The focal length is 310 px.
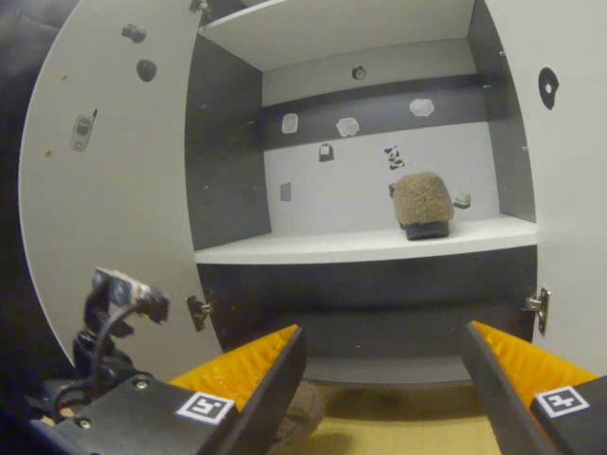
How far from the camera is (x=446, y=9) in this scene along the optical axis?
37.4 cm

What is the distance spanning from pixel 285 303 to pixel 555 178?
1.932ft

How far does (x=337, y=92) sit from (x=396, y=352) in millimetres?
590

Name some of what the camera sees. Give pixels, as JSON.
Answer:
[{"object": "held shoe", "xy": [303, 414]}]

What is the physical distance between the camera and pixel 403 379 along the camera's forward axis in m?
0.320

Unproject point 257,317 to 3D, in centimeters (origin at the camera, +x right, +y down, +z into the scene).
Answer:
(-9.7, 19.8, 57.6)

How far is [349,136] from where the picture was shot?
2.008ft

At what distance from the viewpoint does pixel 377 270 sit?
590 millimetres

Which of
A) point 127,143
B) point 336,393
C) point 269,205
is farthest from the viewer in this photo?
point 269,205

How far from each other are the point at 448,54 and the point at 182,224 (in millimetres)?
637

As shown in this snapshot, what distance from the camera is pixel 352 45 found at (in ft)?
1.805

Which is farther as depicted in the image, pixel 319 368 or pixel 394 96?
pixel 394 96

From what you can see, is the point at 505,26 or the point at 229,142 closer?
the point at 505,26

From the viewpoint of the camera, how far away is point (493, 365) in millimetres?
89

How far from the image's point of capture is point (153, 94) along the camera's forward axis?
36.9 centimetres

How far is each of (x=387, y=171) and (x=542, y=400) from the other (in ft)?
1.904

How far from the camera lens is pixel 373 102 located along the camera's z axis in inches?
22.92

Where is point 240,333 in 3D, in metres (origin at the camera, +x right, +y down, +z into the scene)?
(-0.122, 0.213, 0.512)
